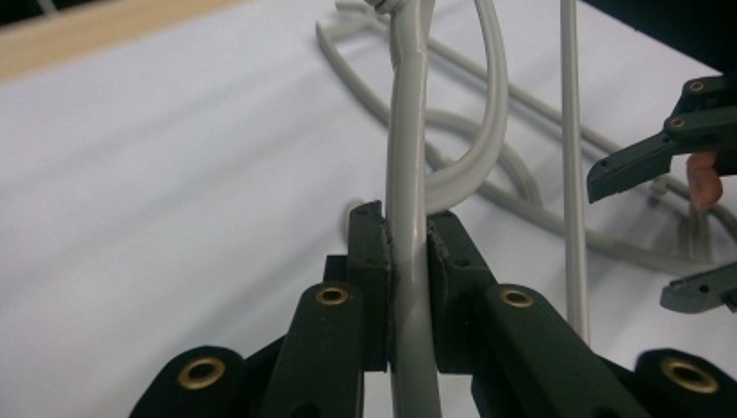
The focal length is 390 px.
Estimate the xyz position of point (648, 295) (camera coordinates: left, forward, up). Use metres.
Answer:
(-0.168, 0.230, -0.052)

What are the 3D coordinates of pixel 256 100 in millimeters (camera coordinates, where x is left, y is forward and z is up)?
(82, 282, 79)

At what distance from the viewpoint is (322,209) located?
236mm

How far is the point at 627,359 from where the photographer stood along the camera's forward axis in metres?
0.207

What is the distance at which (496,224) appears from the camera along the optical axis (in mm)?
246

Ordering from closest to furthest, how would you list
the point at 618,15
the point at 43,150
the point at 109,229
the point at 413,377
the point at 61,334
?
the point at 413,377, the point at 61,334, the point at 109,229, the point at 43,150, the point at 618,15

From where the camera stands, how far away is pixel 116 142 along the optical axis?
0.248 meters

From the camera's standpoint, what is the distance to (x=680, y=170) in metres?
0.290

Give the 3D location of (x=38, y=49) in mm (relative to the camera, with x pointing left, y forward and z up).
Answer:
(273, 317, 132)

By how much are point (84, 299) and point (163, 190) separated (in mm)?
72

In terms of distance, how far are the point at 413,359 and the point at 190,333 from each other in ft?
0.487

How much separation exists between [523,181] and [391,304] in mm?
207

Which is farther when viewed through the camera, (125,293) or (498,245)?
(498,245)

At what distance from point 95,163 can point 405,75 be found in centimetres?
22.2

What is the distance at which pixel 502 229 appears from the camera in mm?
244

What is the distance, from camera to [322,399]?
0.050m

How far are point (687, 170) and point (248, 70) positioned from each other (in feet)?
0.948

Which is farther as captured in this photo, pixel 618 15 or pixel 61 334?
pixel 618 15

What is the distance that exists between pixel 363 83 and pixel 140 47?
0.177m

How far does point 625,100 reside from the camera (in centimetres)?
33.2

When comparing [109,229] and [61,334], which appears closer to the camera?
[61,334]

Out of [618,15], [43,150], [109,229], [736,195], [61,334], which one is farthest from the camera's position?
[618,15]

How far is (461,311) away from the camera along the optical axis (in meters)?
0.078
